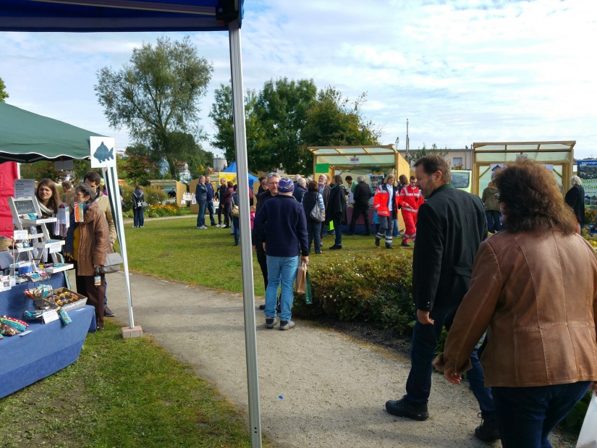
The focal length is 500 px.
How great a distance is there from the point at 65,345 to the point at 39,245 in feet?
4.56

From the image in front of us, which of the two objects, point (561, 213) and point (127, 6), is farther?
point (127, 6)

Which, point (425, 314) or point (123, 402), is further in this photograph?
point (123, 402)

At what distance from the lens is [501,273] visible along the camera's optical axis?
225cm

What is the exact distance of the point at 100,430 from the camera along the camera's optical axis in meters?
3.82

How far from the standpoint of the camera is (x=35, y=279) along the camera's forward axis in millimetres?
5082

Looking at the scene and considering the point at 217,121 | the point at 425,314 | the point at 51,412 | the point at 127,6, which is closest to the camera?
the point at 127,6

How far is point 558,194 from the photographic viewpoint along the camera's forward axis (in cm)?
234

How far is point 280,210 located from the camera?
234 inches

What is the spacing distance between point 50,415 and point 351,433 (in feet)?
8.15

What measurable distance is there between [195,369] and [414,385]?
229cm

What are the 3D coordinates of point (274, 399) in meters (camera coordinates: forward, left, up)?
(4.38, 0.21, -1.54)

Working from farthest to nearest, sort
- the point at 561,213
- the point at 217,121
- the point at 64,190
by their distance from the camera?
1. the point at 217,121
2. the point at 64,190
3. the point at 561,213

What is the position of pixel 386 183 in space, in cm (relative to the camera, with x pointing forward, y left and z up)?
(1358, -237, 109)

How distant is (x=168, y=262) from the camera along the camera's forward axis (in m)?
11.7

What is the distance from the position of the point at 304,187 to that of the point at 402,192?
2.64 meters

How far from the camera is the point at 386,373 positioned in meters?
4.89

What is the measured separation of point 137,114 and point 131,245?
3210 centimetres

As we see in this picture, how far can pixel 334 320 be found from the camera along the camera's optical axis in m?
6.59

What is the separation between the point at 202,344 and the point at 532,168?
4.47m

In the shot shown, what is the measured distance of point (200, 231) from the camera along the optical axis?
18840mm

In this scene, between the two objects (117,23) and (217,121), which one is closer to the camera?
(117,23)

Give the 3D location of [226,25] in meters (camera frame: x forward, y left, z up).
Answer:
(2.84, 0.42, 1.14)
